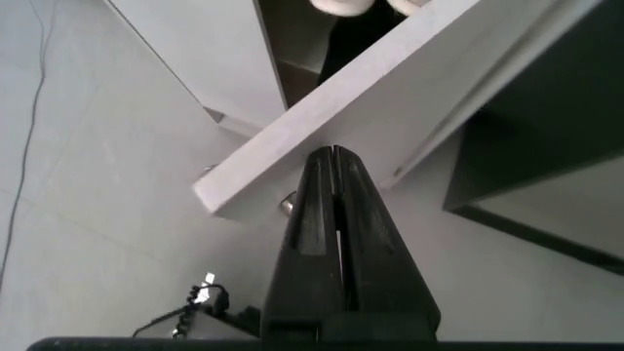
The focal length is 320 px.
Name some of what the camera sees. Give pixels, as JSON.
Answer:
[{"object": "open door", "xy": [390, 107]}]

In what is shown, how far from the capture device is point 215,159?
40.44 inches

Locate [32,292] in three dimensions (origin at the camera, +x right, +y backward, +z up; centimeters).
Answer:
(-89.5, -103.1, -39.2)

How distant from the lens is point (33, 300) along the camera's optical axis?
3.372ft

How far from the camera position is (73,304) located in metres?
1.012

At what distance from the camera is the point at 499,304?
2.930 feet

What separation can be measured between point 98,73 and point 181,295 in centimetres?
82.2

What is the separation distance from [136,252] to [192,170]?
31.4cm

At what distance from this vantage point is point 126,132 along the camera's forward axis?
107.4 cm

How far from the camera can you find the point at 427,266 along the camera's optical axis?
0.930m

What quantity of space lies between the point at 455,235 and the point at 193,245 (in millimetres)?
800

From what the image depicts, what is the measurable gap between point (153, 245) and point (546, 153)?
1.041 metres

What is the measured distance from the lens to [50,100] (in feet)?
3.679

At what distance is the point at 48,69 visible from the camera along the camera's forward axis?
1.145m

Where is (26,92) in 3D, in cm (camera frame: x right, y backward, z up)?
(-100.4, -113.5, 28.9)
